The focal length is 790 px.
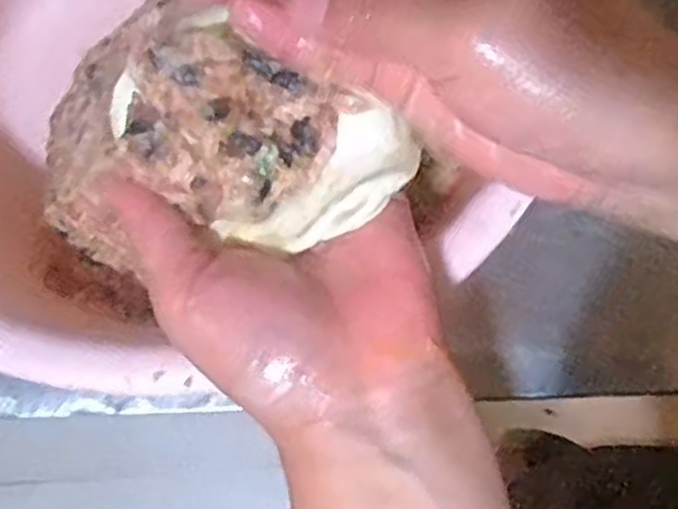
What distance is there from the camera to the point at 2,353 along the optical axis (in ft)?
1.044

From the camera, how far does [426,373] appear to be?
23.1 centimetres

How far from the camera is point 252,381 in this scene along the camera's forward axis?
0.230 m

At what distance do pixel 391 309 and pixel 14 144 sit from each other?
1.120 feet

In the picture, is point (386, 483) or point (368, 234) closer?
point (386, 483)

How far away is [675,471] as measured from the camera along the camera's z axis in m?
0.316

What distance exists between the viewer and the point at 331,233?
258 millimetres

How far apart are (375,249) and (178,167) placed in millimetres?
67

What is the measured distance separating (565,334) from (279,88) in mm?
281

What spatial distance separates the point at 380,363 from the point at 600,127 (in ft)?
0.294

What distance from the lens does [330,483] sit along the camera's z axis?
0.226 meters

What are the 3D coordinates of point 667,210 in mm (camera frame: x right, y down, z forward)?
(93, -13, 220)

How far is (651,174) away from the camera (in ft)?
0.681

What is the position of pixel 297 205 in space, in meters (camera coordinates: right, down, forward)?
(-0.014, -0.016, 0.263)

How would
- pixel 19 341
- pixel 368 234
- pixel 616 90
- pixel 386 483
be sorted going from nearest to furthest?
1. pixel 616 90
2. pixel 386 483
3. pixel 368 234
4. pixel 19 341

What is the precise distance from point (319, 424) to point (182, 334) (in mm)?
49

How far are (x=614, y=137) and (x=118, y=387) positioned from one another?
0.701ft

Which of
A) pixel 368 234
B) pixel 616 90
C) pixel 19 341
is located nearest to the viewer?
pixel 616 90

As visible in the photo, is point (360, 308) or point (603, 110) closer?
point (603, 110)

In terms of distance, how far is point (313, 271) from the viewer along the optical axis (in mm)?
253

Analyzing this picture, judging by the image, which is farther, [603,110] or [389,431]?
[389,431]

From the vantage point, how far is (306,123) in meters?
0.259

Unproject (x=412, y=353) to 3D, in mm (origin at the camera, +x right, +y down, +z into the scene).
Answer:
(22, 29, 232)
